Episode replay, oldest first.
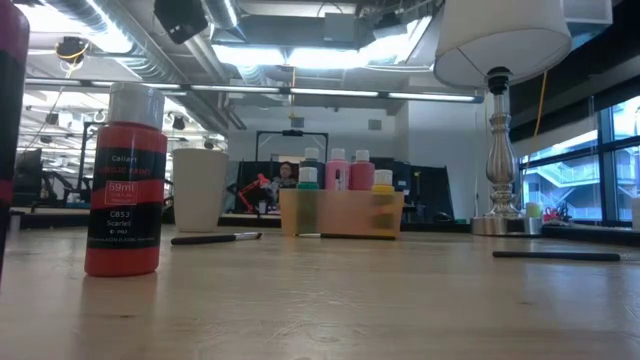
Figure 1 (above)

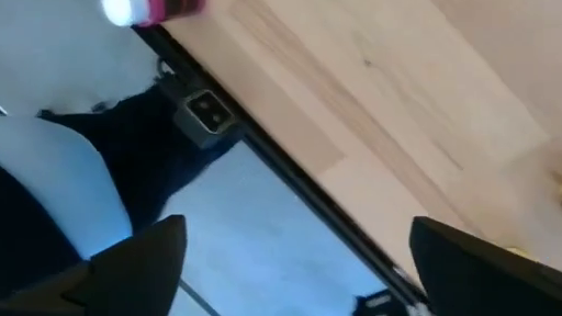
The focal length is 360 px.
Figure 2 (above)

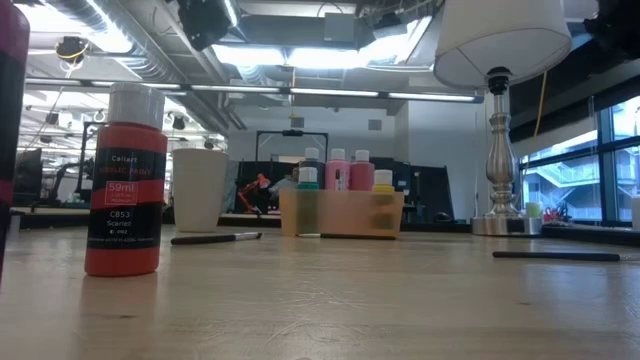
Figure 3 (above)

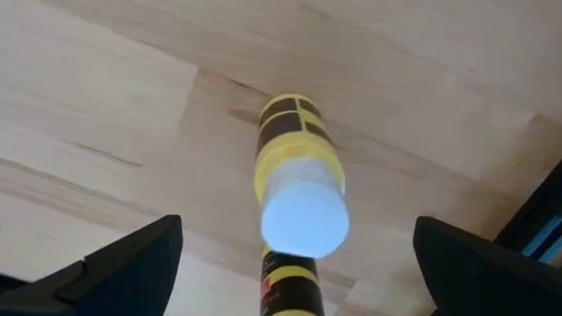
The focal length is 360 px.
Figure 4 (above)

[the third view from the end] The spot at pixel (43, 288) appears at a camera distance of 61 millimeters.
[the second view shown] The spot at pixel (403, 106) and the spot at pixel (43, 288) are 305 millimeters apart.
